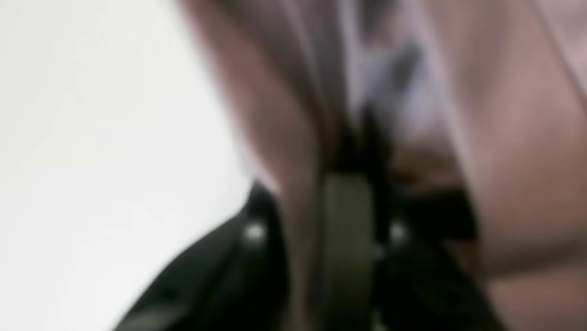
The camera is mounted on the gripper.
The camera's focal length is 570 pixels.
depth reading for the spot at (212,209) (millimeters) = 137
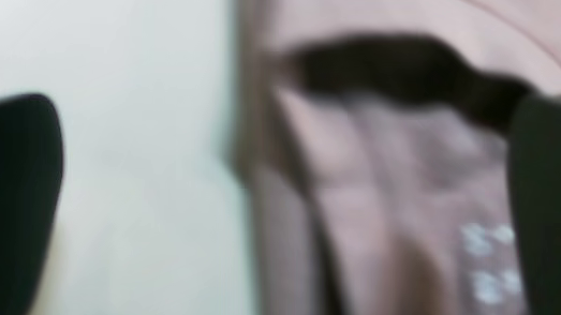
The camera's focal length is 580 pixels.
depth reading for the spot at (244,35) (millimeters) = 162
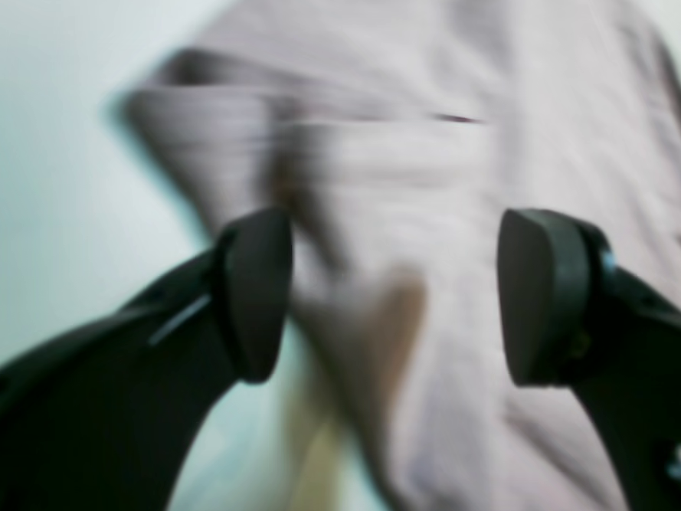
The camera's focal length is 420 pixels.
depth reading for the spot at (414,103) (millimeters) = 179
